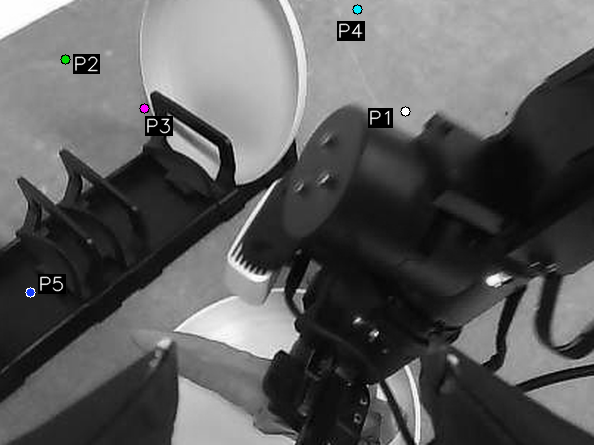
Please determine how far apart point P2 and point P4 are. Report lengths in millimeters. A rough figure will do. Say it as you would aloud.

Three hundred forty millimetres

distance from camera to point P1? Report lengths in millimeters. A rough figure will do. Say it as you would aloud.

Six hundred sixty-six millimetres

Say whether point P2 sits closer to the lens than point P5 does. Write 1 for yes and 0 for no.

0

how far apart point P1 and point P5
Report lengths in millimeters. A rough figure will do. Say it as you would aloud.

Three hundred eighty-six millimetres

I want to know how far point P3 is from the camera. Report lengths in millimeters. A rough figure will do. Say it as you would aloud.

Seven hundred six millimetres

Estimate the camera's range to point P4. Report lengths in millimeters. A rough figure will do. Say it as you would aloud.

Seven hundred eighty-two millimetres

